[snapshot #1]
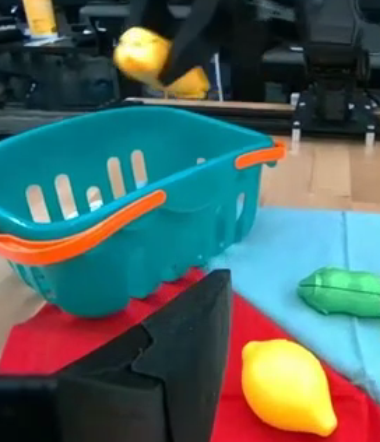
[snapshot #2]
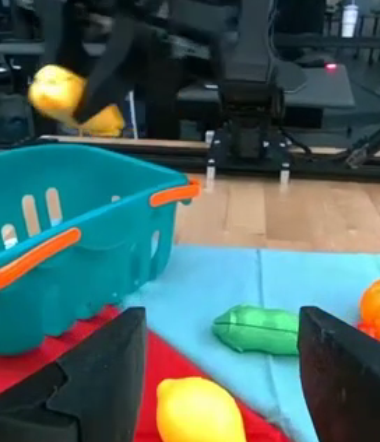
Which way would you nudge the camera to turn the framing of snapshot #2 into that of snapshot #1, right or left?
left
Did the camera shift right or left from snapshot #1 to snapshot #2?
right
